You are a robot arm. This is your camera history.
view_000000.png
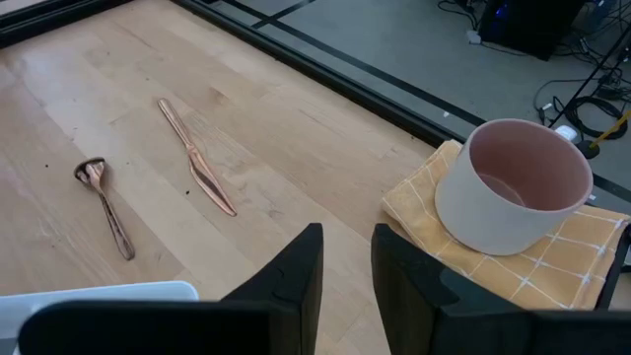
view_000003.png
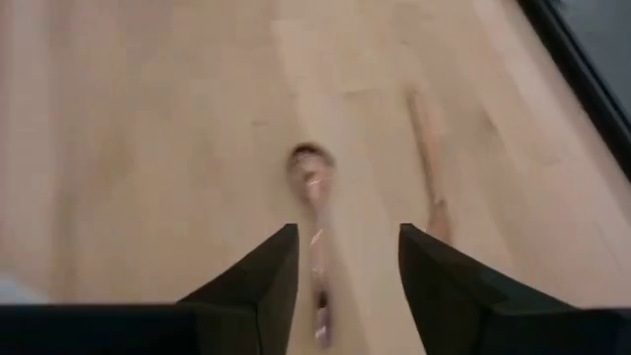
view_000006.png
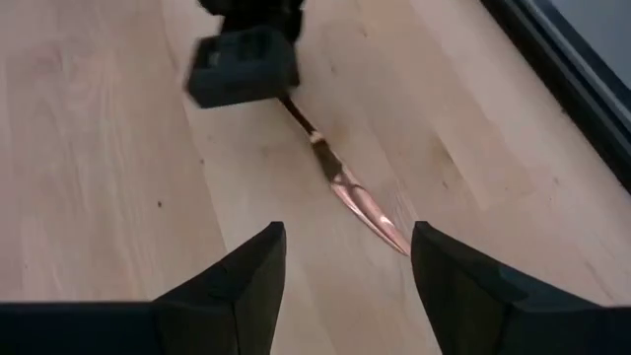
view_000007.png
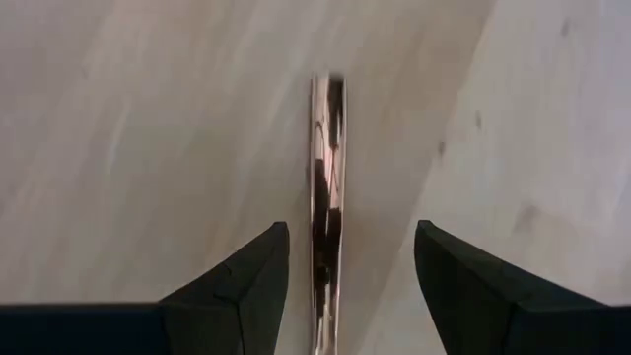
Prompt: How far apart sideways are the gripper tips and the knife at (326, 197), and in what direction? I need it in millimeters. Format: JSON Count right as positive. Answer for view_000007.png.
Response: {"right_mm": -7}

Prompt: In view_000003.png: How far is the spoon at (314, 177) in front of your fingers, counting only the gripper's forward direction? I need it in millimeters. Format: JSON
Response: {"result_mm": 154}

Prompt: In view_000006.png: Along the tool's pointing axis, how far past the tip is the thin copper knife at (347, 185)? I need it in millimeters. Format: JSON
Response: {"result_mm": 135}

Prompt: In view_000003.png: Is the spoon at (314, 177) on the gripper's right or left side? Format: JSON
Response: {"result": "left"}

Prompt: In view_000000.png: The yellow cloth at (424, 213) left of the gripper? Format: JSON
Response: {"result": false}

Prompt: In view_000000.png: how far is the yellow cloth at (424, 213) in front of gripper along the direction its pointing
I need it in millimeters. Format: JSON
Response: {"result_mm": 185}

